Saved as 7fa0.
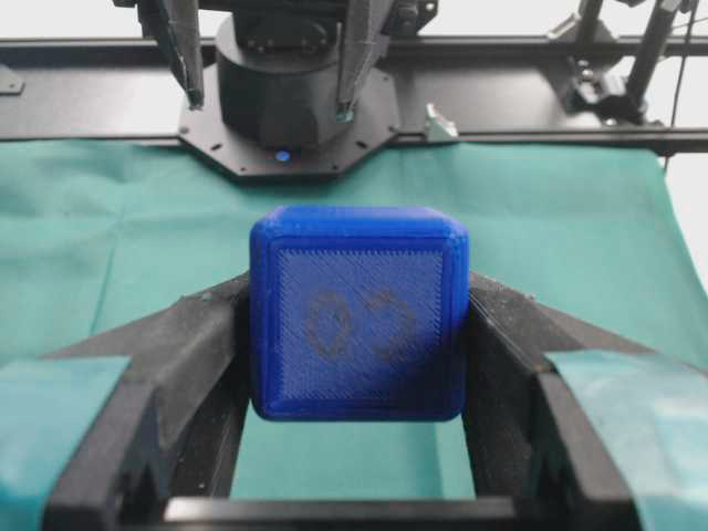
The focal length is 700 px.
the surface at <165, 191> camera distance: 59 centimeters
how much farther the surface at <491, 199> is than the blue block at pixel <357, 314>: 45 centimeters
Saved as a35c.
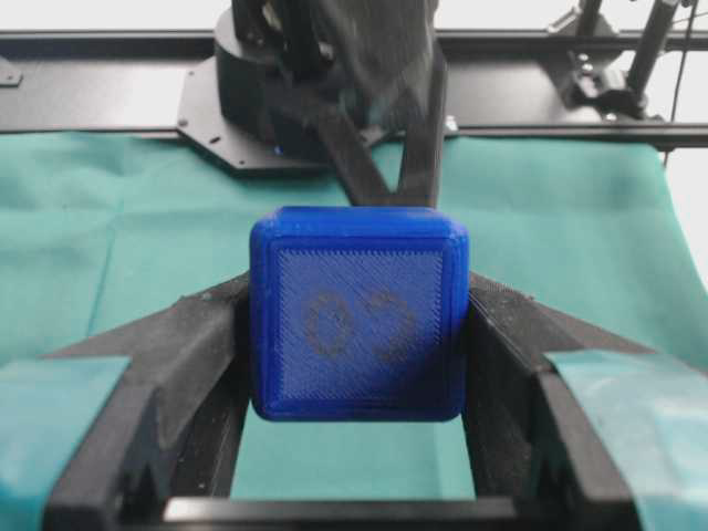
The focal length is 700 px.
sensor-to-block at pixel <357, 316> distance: 13 centimeters
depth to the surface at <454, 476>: 43 centimeters
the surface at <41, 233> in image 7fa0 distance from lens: 55 centimeters
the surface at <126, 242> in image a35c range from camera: 54 centimeters
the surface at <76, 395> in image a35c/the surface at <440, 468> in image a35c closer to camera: the surface at <76, 395> in image a35c
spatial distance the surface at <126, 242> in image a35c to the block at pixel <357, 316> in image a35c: 45 centimeters
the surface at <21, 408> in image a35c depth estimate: 9 centimeters
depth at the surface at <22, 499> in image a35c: 9 centimeters
